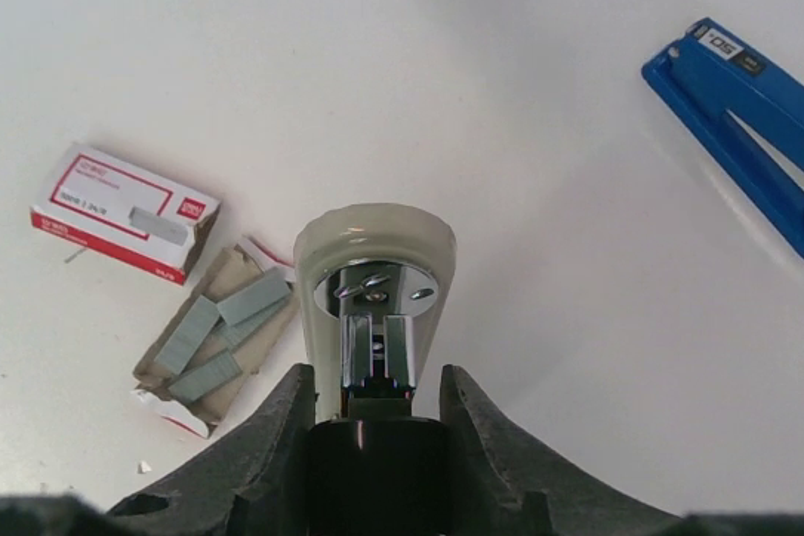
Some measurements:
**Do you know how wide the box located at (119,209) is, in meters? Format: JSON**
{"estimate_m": 0.041}

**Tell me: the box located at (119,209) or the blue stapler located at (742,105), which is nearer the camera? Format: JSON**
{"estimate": "box"}

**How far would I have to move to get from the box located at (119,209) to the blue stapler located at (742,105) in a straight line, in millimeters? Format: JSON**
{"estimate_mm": 306}

